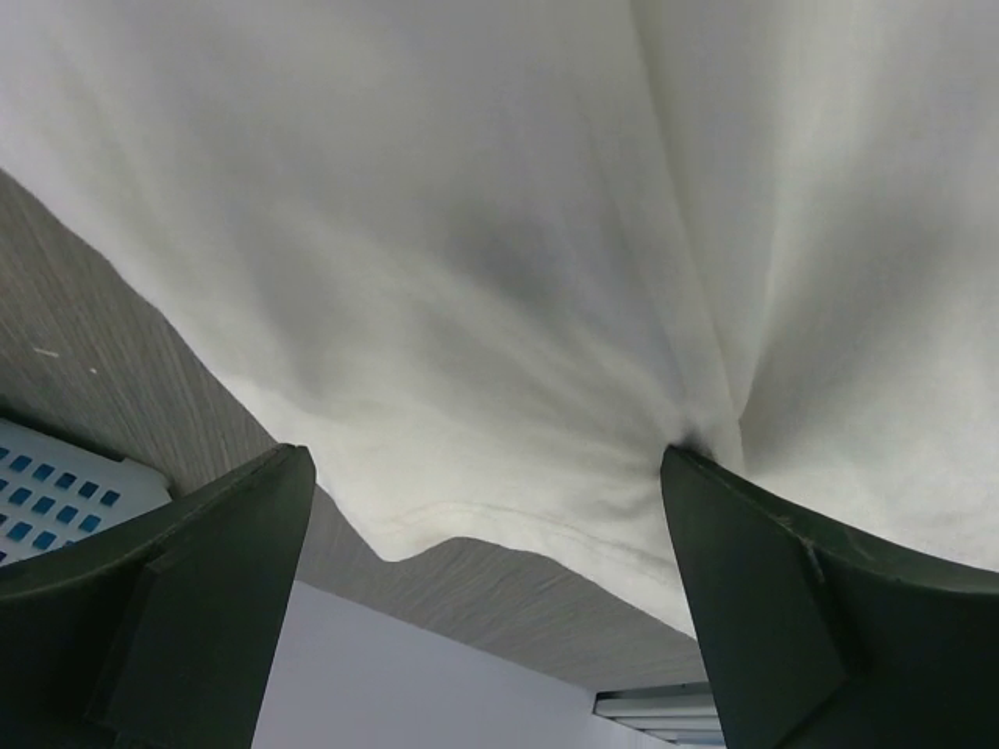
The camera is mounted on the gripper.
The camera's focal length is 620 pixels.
Q: How far should the hand move laterally to line up with the white t-shirt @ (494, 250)?
A: Right by 0.2 cm.
